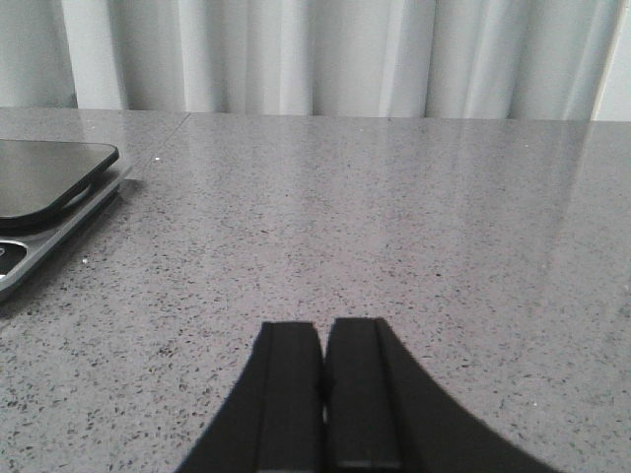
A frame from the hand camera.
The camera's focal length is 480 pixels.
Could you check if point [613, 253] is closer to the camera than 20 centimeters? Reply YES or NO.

NO

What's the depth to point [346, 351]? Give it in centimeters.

9.6 centimeters

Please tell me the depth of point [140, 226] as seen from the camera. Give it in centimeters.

35.8 centimeters

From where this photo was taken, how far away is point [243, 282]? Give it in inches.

11.6 inches

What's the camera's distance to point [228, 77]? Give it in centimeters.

68.4 centimeters

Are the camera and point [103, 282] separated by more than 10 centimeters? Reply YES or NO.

YES

